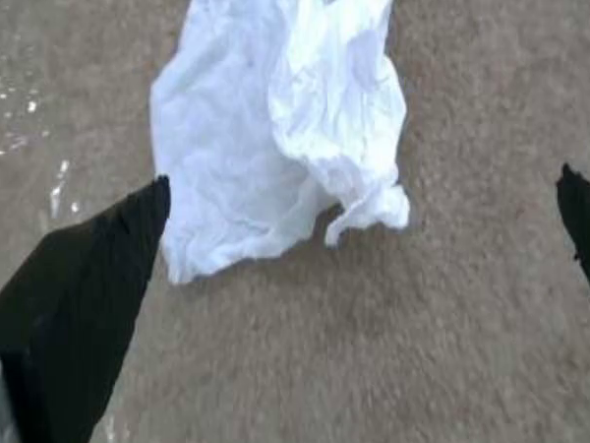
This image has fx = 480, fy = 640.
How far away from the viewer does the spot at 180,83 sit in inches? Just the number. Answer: 7.4
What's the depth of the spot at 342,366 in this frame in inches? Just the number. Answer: 6.5
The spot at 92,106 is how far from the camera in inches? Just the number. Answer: 8.1
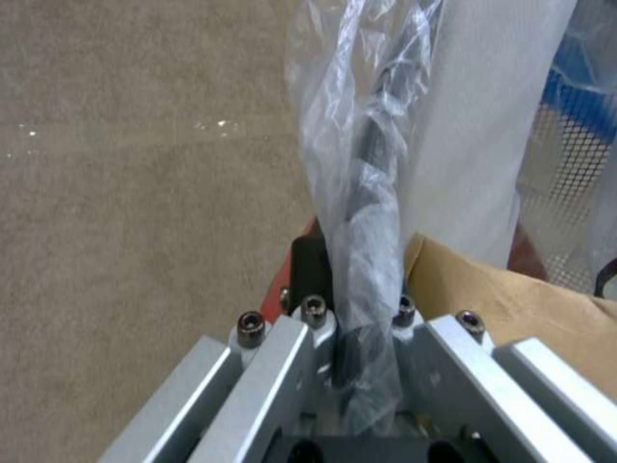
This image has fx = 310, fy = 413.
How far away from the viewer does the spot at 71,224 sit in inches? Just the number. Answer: 16.7
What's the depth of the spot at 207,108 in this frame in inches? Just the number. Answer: 22.5
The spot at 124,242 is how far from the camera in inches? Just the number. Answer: 17.2
